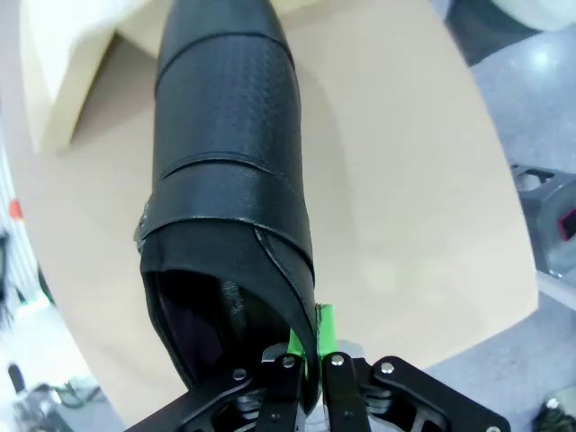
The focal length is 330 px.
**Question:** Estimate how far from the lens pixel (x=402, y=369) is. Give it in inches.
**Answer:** It's about 3.6 in away.

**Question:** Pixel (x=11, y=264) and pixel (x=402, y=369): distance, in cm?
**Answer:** 79.7 cm

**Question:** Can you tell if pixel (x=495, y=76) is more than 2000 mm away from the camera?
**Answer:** no

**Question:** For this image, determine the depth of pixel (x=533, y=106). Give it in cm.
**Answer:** Somewhere near 100.5 cm.

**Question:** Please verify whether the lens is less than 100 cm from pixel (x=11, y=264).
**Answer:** yes

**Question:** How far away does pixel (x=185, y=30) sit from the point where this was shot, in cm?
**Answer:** 13.2 cm, roughly.

